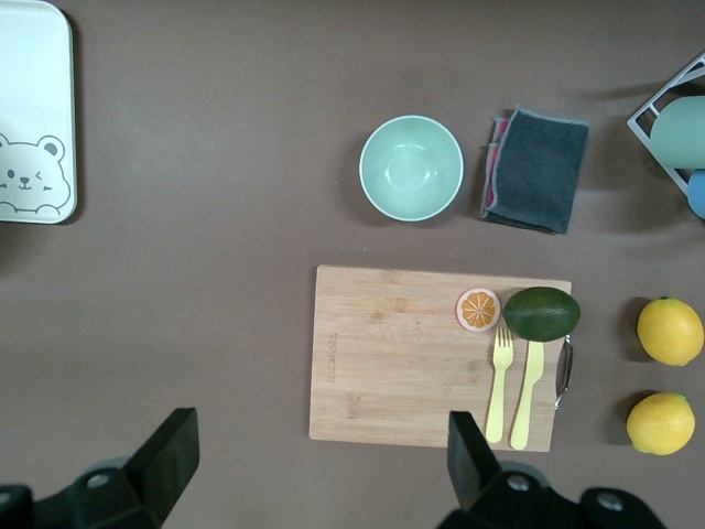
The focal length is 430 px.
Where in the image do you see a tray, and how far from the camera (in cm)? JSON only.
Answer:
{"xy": [34, 122], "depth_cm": 53.7}

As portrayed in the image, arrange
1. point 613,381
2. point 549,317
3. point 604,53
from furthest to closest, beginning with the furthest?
1. point 613,381
2. point 604,53
3. point 549,317

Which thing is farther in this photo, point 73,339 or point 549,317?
point 73,339

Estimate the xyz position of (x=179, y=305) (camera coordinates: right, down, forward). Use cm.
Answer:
(-23.6, 5.3, 56.9)

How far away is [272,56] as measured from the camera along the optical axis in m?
0.528

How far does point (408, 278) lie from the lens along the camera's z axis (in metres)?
0.548

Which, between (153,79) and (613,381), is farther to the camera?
(613,381)

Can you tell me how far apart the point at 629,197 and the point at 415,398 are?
381 millimetres

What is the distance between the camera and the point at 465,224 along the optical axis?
21.70 inches

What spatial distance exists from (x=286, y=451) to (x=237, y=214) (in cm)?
33.3

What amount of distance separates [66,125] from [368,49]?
39.4cm

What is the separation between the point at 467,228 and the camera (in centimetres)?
55.2

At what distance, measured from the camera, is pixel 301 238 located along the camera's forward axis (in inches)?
21.89

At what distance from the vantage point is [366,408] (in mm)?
571

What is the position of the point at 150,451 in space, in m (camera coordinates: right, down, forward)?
(-0.058, 0.053, 0.120)

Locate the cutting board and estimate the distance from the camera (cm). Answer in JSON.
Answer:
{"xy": [408, 353], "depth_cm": 55.9}

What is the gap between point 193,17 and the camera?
524mm

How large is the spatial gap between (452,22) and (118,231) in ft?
1.649

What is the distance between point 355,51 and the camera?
52.7cm
